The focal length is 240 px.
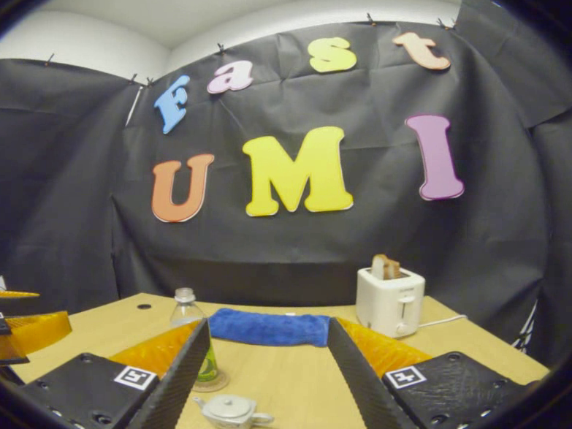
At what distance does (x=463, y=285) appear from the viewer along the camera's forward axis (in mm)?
538

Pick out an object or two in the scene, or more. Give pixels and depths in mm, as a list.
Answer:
- small white teapot [233,412]: 171 mm
- bottle [191,315]: 302 mm

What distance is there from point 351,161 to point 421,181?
21.0 centimetres

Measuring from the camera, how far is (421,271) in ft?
2.003

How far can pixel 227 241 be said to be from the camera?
30.24 inches

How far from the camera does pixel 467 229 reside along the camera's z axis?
1.732 feet

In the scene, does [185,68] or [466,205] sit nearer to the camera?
[466,205]

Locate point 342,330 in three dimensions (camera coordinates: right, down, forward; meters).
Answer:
(0.034, 0.074, 0.120)

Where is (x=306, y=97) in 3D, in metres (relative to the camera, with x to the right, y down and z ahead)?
(0.079, -0.452, 0.731)

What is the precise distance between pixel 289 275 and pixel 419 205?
0.443m

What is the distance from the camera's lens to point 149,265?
86.3 centimetres

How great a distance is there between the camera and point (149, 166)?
0.924 meters

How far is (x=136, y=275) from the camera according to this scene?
34.84 inches

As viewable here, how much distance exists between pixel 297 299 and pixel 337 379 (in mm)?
396

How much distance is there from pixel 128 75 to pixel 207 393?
1708mm

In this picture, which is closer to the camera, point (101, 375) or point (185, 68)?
point (101, 375)

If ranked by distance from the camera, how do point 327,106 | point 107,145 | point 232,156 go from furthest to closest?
point 107,145 > point 232,156 > point 327,106

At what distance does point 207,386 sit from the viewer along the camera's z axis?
28.9 centimetres
